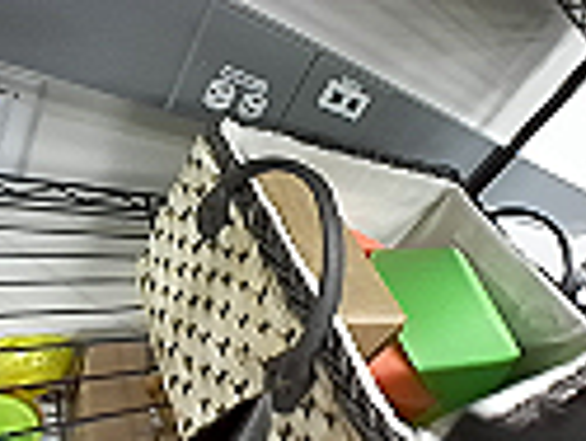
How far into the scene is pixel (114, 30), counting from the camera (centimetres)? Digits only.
39.2
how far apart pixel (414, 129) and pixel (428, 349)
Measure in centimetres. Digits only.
36.5
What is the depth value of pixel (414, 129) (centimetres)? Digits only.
62.1
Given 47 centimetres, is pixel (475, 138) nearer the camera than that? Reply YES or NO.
NO.
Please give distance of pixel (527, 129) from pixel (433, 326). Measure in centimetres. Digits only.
49.2
